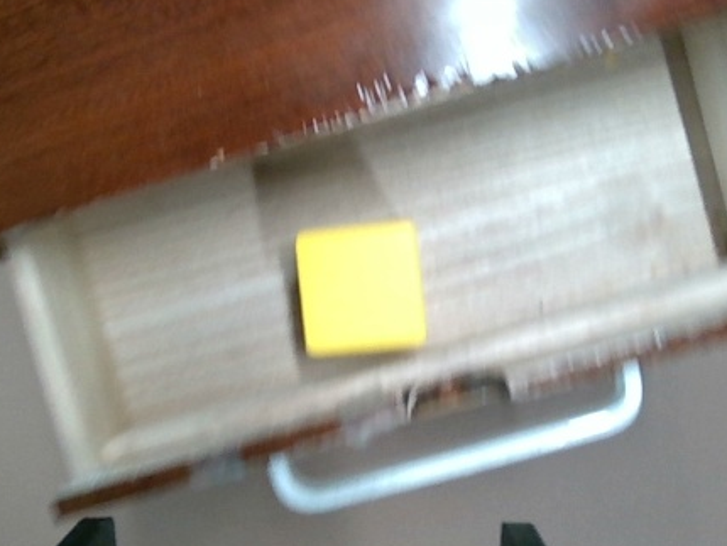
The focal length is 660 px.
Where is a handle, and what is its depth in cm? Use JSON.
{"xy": [306, 496], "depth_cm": 29.0}
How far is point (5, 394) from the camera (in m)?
0.441
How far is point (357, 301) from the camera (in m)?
0.266
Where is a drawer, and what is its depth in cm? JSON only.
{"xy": [614, 205], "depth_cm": 31.0}
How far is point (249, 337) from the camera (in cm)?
31.6
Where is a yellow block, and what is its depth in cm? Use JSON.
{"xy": [359, 271], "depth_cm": 26.6}
